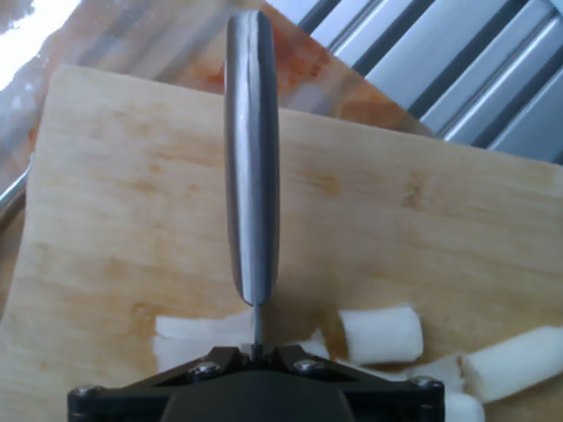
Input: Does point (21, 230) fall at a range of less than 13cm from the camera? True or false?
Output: false
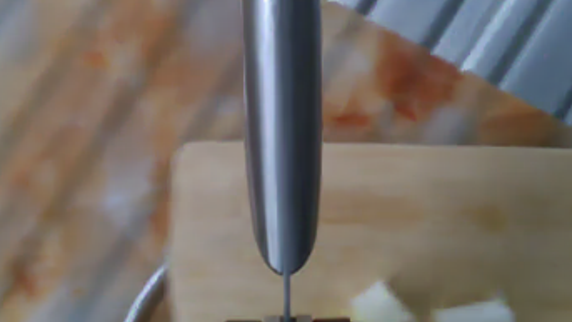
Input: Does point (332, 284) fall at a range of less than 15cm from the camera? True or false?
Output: false
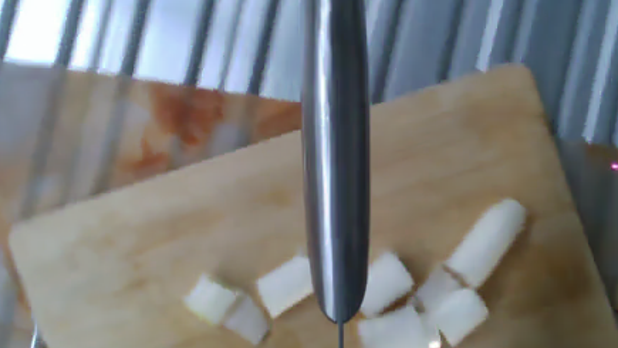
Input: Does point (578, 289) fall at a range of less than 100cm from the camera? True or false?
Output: true
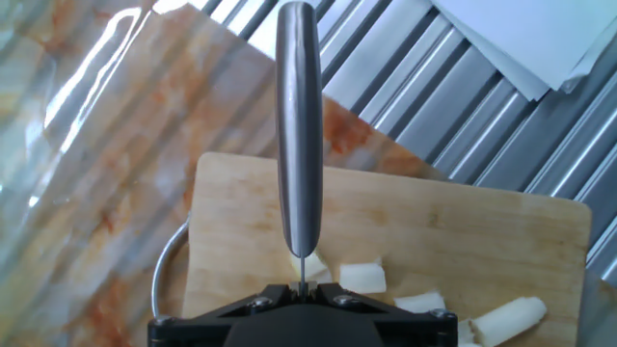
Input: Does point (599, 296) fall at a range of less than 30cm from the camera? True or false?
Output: false
